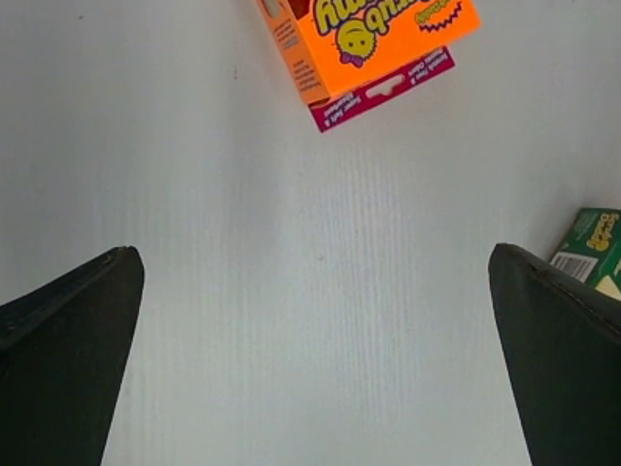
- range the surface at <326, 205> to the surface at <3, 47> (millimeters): 191
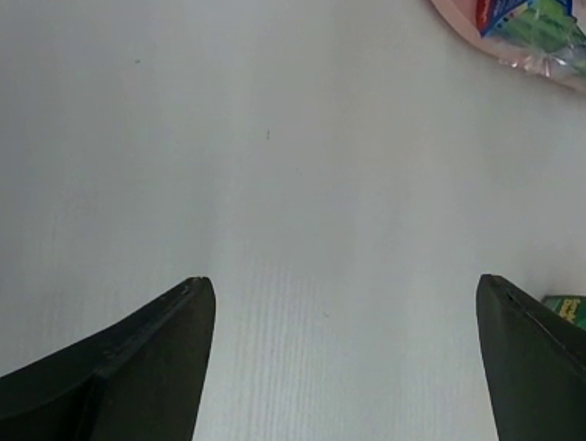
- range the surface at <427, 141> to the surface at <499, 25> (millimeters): 91
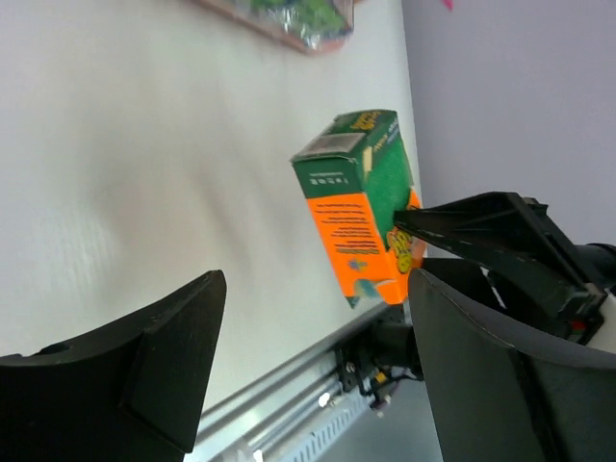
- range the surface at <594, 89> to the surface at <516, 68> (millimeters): 126
